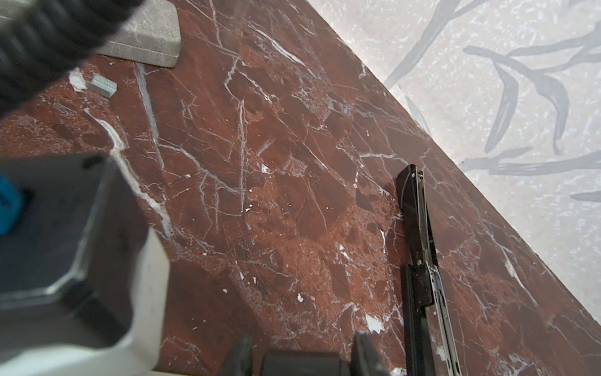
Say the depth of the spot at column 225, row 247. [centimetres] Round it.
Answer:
25 centimetres
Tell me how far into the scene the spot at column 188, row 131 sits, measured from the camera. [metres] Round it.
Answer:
0.29 metres
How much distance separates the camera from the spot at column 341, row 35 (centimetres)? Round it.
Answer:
62 centimetres
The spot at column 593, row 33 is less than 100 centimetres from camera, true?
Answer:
yes
